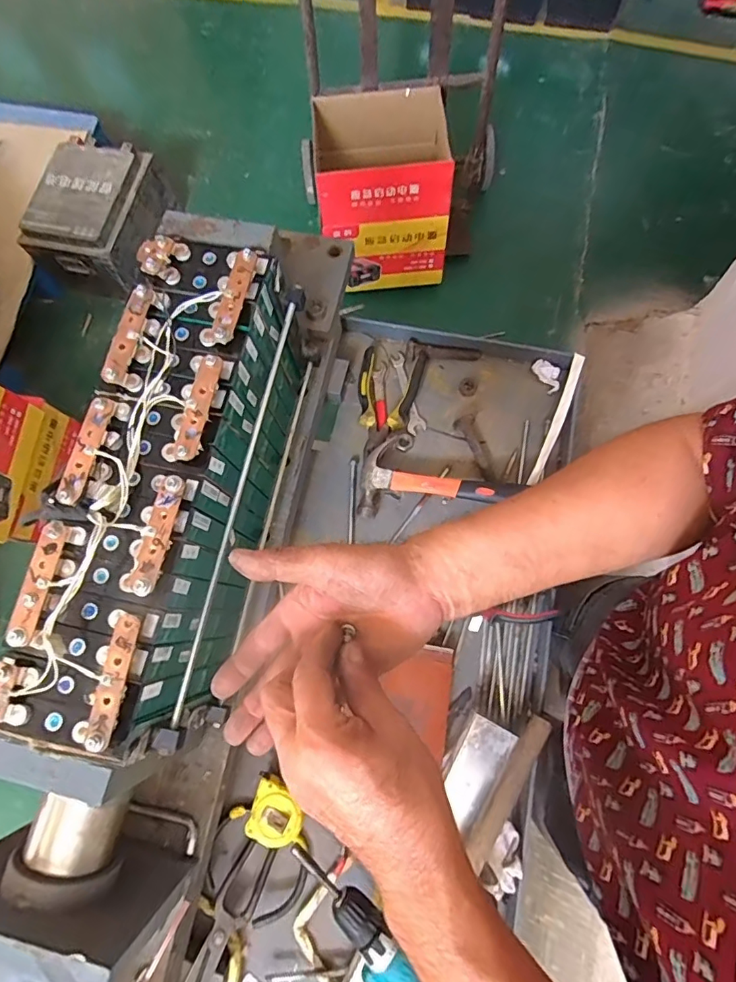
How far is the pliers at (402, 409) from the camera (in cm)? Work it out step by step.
Edge pixels: (423, 348), (366, 455)
Real size across the line of sight ≈ 19.3 cm
Apparent size = √((423 - 366)² + (455 - 348)²) = 121 px
Focal length ≈ 490 px
Depth = focal length × real size / apparent size = 490 × 19.3 / 121 = 78.2 cm
